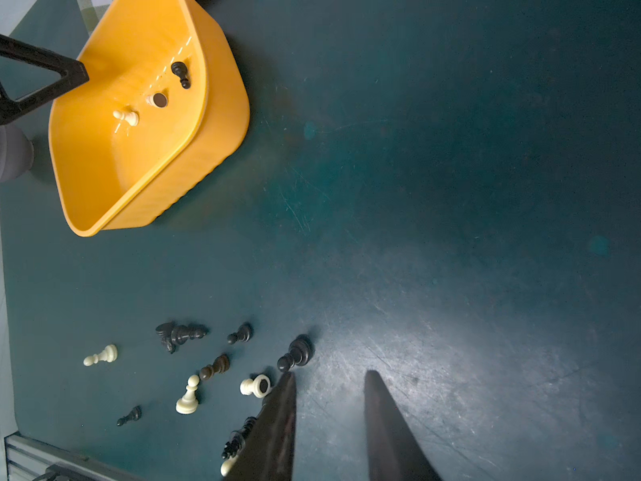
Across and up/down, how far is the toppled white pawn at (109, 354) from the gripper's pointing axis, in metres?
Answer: Left 0.294 m; down 0.215 m.
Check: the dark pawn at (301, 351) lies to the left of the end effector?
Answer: Yep.
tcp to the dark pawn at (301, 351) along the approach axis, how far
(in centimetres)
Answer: 10.6 cm.
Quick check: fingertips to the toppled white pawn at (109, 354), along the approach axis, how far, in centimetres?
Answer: 19.9 cm.
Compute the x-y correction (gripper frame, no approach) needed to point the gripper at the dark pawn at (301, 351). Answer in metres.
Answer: Left 0.018 m; down 0.102 m.
